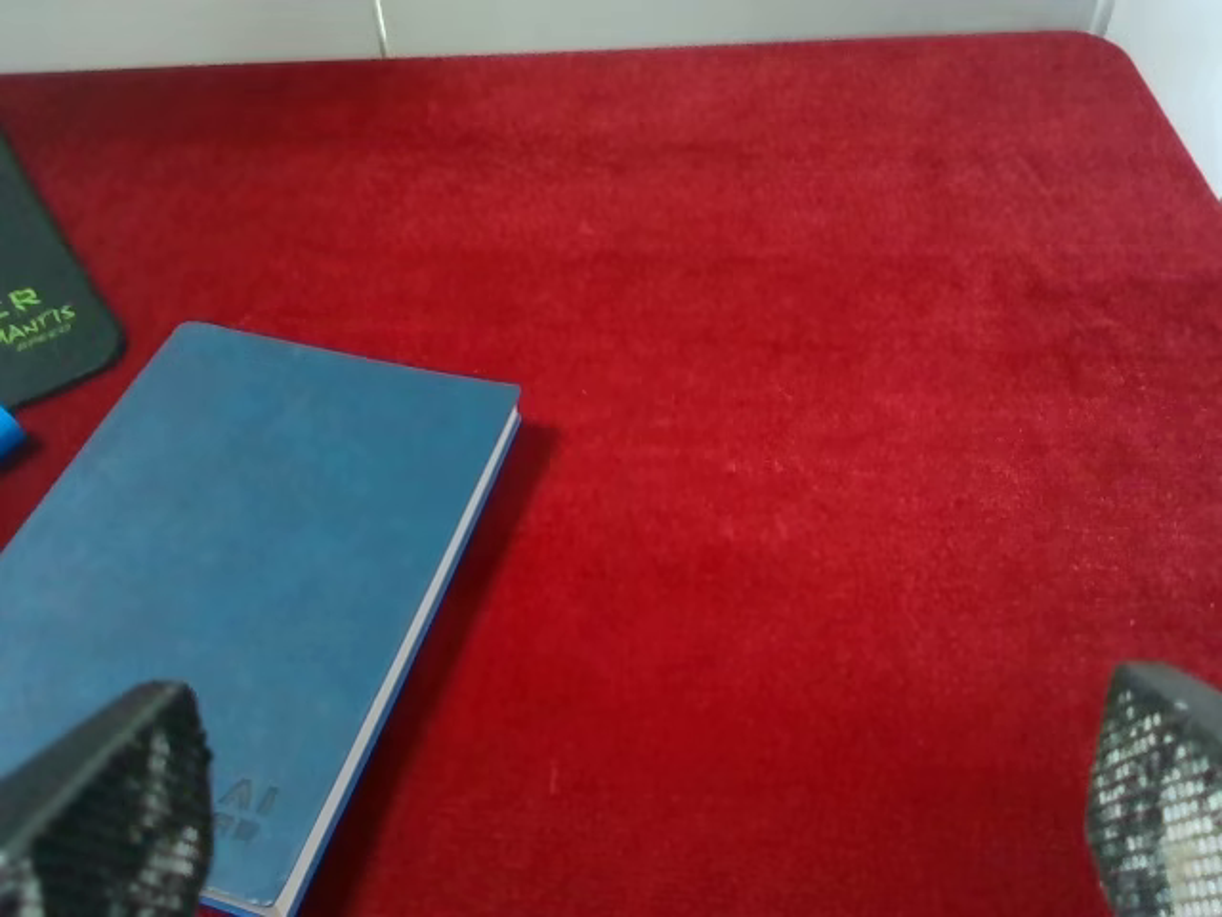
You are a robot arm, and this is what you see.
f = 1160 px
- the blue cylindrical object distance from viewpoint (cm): 46.4
